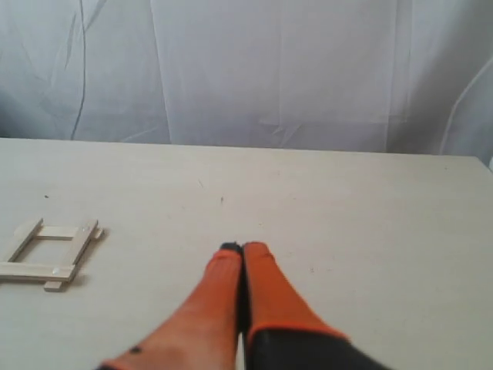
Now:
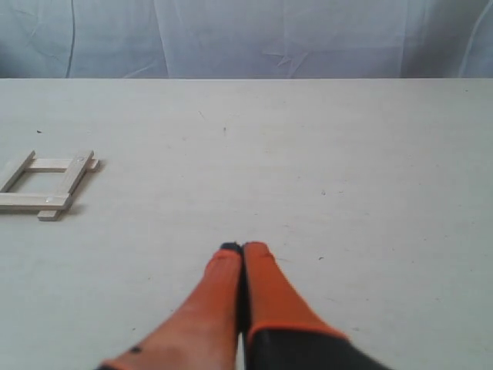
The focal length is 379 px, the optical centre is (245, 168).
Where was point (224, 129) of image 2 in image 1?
[222, 199]
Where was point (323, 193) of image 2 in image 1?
[313, 270]
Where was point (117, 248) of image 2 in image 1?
[118, 323]
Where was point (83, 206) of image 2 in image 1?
[87, 277]
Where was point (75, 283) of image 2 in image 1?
[78, 359]
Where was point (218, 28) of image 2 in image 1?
[218, 98]
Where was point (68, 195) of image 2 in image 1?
[73, 267]
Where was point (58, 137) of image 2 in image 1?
[64, 203]
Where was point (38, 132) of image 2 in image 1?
[46, 197]
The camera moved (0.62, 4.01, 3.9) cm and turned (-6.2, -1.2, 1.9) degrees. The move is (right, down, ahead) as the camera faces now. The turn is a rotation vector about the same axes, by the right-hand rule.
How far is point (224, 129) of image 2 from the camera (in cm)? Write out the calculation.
Same point in image 1: (222, 199)
Lens distortion: small
Without the rotation = (222, 199) rotated by (6.2, 1.2, -1.9) degrees = (230, 159)
Disparity in y = 159 − 129 = 30 px
Pixels from centre = 159 − 168 = -9 px
Depth = (focal length × move down − pixels from centre × move ahead) ÷ disparity = (379 × 4.01 − (-9) × 3.9) ÷ 30 = (1519.79 − (-35.1)) ÷ 30 = 1554.89 ÷ 30 = 51.8 cm
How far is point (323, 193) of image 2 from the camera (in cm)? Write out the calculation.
Same point in image 1: (313, 270)
Lens distortion: small
Without the rotation = (313, 270) rotated by (6.2, 1.2, -1.9) degrees = (322, 225)
Disparity in y = 225 − 193 = 32 px
Pixels from centre = 225 − 168 = 57 px
Depth = (focal length × move down − pixels from centre × move ahead) ÷ disparity = (379 × 4.01 − 57 × 3.9) ÷ 32 = (1519.79 − 222.3) ÷ 32 = 1297.49 ÷ 32 = 40.5 cm
